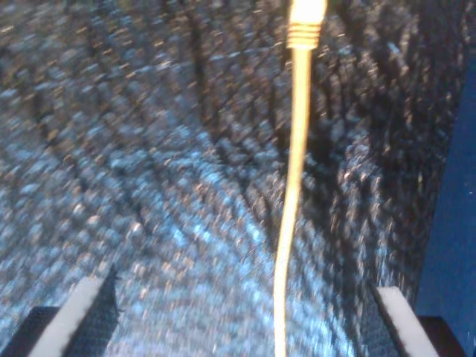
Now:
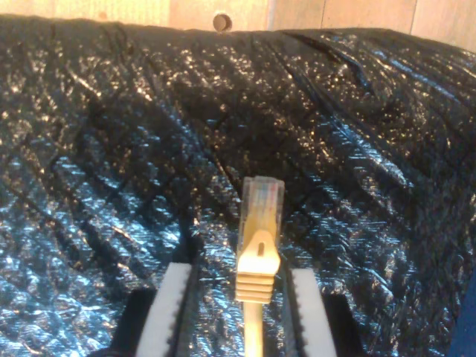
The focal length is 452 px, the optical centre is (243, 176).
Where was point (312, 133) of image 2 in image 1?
out of view
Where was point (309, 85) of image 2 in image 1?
out of view
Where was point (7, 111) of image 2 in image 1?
out of view
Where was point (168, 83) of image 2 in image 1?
out of view
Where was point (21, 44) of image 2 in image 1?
out of view
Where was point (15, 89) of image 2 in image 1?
out of view
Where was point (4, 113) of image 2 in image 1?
out of view
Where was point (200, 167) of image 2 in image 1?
out of view
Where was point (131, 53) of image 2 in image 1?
out of view
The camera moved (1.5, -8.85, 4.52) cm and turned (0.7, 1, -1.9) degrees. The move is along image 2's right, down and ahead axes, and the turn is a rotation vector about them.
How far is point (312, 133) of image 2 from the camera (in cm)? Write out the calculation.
Same point in image 1: out of view, so can't triangulate
Depth ≈ 14.3 cm
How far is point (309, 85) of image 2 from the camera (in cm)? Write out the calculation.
Same point in image 1: out of view, so can't triangulate
Depth ≈ 13.8 cm
